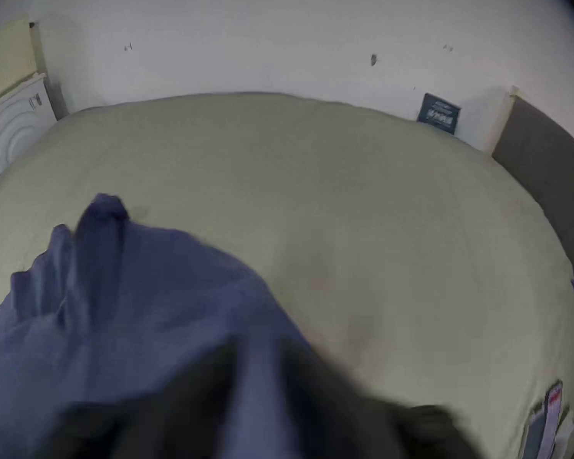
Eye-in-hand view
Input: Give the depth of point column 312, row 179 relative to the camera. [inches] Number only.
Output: 12.1
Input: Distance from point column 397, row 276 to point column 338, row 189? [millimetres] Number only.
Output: 144
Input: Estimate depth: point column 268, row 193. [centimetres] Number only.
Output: 27.7
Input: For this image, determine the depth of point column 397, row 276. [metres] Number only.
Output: 0.209
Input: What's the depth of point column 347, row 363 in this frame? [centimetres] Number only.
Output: 15.0
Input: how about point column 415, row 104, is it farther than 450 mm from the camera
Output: Yes
